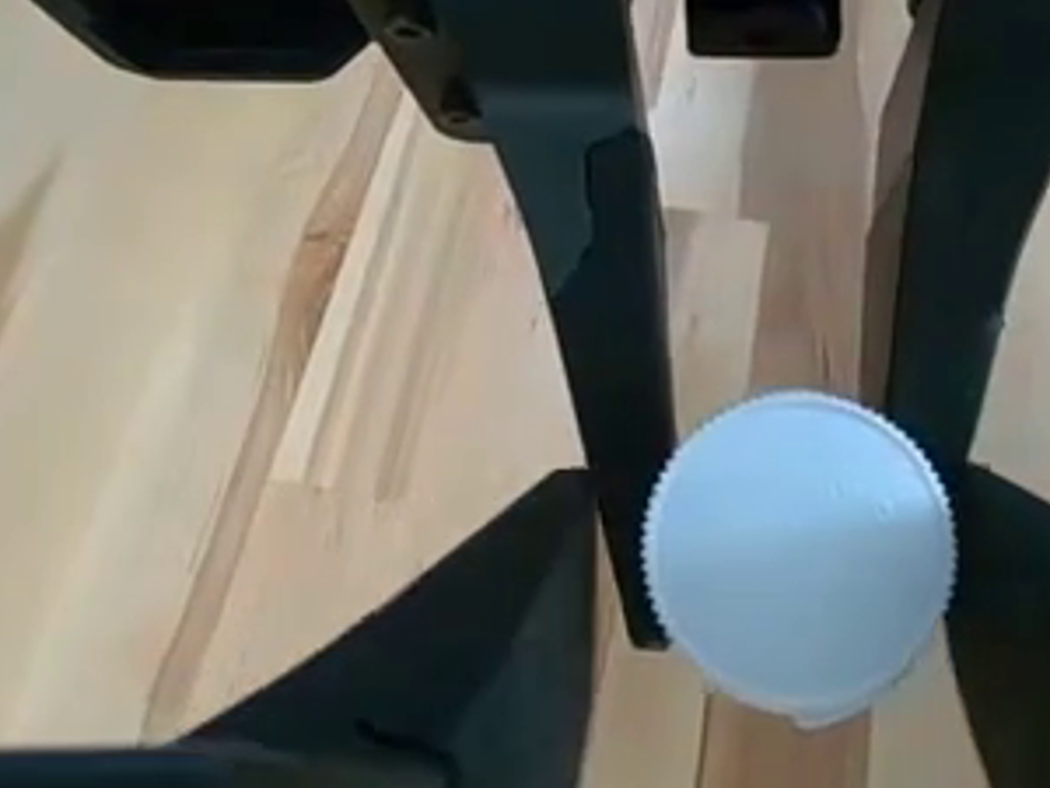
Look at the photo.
What's the minimum gripper opening that fits around the white cap?
Answer:
1.0 in.
